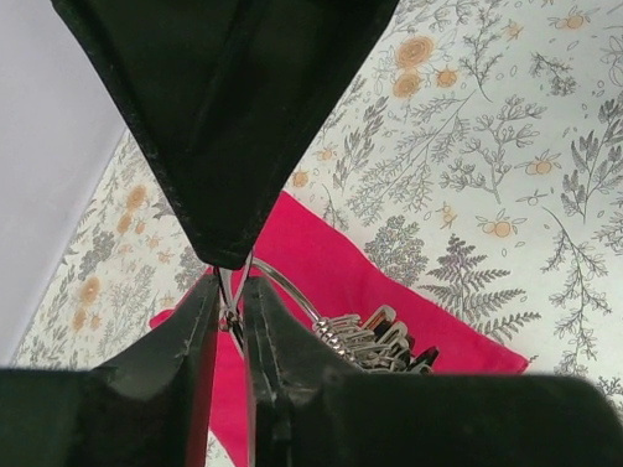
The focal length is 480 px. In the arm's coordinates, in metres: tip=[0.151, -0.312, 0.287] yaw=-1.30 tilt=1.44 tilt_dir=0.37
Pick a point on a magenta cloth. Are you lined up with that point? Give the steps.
Magenta cloth: at (309, 252)
Where the gripper would land, going straight down: (455, 412)
Offset right in the picture ≈ -0.097 m
Offset up in the picture ≈ 0.151 m
Picture right, in the arm's axes = (cos(yaw), sin(yaw)) = (cos(-1.30), sin(-1.30)) = (0.267, -0.964)
Picture up, in the arm's axes = (-sin(yaw), cos(yaw)) = (0.964, 0.267)
Move = offset right · picture right + offset up · picture up = -0.097 · (0.267, -0.964) + 0.151 · (0.964, 0.267) = (0.120, 0.134) m
Goal = tip + move = (0.151, -0.312) + (0.120, 0.134) = (0.271, -0.178) m
Length of the move = √(0.120² + 0.134²) = 0.180 m
Lined up (within 0.02 m)? 0.180 ≥ 0.02, so no
